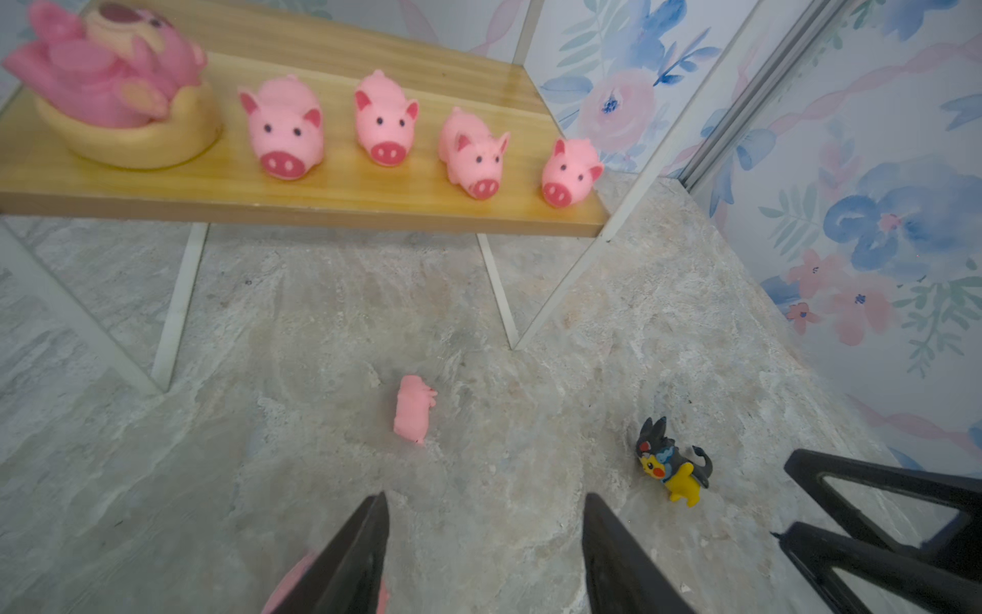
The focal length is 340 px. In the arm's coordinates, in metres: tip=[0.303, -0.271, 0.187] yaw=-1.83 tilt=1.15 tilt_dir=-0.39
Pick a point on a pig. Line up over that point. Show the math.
Pig: pixel (415, 409)
Going straight down, the gripper lands at: (410, 559)
Gap right in the image ≈ -0.011 m
Gap up in the image ≈ 0.086 m
Image right, in the arm's axes = (cos(yaw), sin(yaw)) = (cos(-1.83), sin(-1.83)) = (-0.256, -0.967)
Image up, in the arm's axes = (-sin(yaw), cos(yaw)) = (0.967, -0.256)
Move = gap right × image right + gap up × image up = -0.011 × (-0.256, -0.967) + 0.086 × (0.967, -0.256) = (0.086, -0.011) m
Goal = tip + move = (0.303, -0.271) + (0.086, -0.011) = (0.389, -0.282) m
Distance to move = √(0.086² + (-0.011)²) = 0.087 m
Already lined up (within 0.02 m)? 0.087 ≥ 0.02, so no
